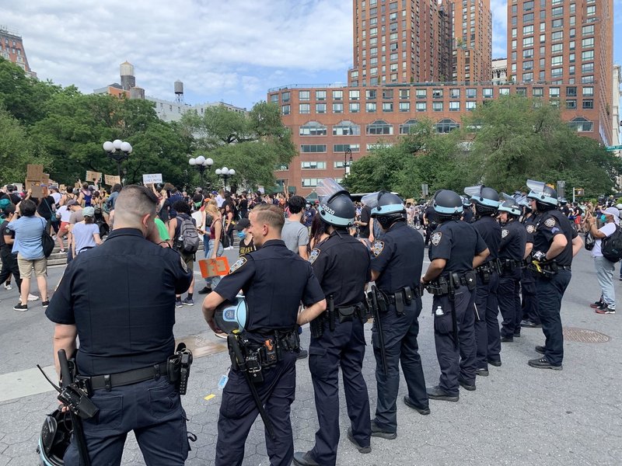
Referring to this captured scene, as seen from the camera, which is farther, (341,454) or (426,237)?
(426,237)

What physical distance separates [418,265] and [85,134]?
42851 millimetres

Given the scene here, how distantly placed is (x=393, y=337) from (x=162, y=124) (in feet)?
169

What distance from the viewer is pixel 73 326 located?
2.30m

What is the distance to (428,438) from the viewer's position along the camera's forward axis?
12.1ft

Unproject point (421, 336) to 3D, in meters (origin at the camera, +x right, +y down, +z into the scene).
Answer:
(1.69, 1.60, 6.53)

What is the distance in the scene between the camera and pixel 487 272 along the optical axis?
522 centimetres

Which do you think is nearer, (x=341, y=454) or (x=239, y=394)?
(x=239, y=394)

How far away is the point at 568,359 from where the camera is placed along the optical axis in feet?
17.9

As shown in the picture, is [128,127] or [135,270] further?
[128,127]

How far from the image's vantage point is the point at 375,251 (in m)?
3.99

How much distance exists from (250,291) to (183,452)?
99cm

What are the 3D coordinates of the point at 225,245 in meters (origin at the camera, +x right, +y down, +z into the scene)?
(-3.39, 0.51, 16.75)

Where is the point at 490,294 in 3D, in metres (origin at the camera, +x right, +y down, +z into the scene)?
(2.29, 0.79, 5.40)

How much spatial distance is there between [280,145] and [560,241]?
55908mm

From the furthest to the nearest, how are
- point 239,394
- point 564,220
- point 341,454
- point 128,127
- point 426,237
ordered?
point 128,127 > point 426,237 > point 564,220 > point 341,454 > point 239,394

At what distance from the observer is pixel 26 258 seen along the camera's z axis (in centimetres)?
762

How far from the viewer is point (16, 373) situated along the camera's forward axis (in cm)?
506

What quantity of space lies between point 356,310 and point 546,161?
147 ft

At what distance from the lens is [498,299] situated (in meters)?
6.16

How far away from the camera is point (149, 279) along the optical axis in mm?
2281

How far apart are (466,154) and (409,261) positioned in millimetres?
45394

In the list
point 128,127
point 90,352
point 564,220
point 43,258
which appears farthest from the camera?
point 128,127
